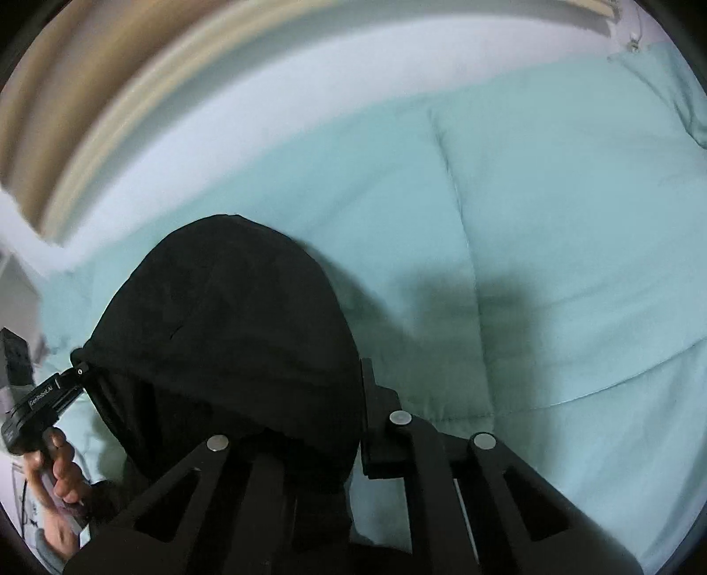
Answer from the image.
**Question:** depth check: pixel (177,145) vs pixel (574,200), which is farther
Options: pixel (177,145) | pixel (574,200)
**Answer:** pixel (177,145)

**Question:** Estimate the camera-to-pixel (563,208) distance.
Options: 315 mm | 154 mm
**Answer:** 154 mm

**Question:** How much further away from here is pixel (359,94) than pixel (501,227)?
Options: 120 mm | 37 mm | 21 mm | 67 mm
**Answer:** 120 mm

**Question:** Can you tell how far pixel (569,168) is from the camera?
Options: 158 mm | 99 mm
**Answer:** 158 mm

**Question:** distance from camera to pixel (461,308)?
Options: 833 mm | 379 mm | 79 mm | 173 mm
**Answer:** 173 mm

